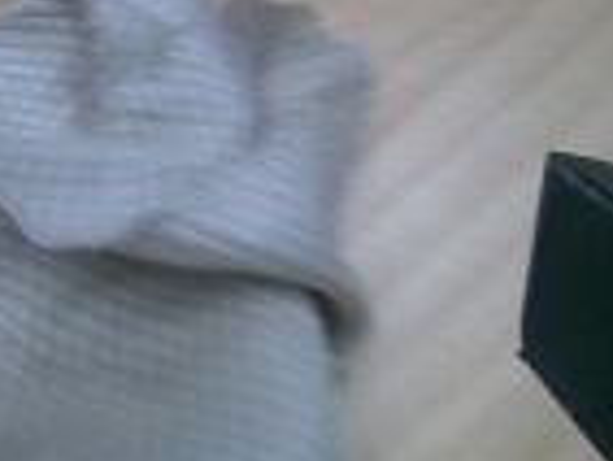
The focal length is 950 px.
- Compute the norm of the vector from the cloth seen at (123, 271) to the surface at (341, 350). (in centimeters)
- The distance is about 4.2 centimeters.
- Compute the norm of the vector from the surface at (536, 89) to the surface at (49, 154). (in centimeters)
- The distance is about 9.8 centimeters.
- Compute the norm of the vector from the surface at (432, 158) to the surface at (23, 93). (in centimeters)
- The distance is about 7.5 centimeters.
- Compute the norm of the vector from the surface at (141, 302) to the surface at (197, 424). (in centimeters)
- The distance is about 2.0 centimeters.
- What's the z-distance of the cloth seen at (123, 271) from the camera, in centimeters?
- Roughly 13.6 centimeters from the viewpoint.
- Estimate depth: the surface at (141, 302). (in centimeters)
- Depth: 13.4 centimeters.
